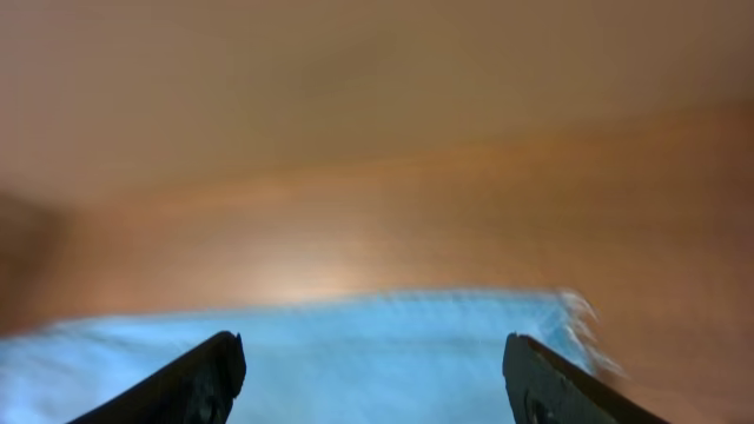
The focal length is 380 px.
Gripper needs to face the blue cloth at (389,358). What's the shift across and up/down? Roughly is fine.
1 cm right, then 23 cm down
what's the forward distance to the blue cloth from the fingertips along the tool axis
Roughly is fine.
Approx. 22 cm
